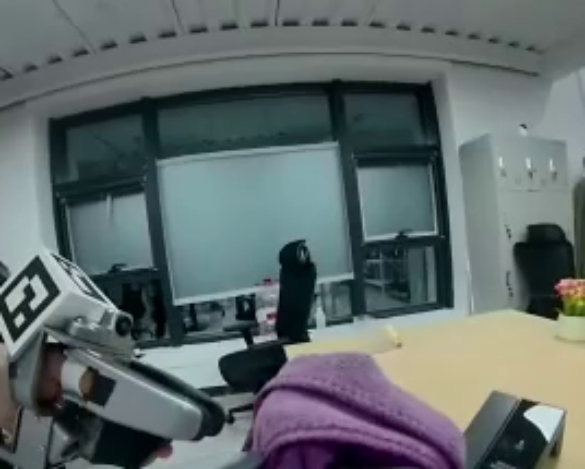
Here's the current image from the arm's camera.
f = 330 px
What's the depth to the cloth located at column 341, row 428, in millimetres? Its depth is about 87 mm.
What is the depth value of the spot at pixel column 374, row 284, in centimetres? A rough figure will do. 285 cm or so.
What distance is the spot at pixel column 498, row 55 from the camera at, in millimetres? That's 2647 mm.
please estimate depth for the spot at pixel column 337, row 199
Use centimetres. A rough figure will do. It's about 282 cm away.
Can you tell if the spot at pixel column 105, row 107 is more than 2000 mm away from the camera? yes
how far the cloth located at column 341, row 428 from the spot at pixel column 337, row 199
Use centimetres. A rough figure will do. My estimate is 278 cm.
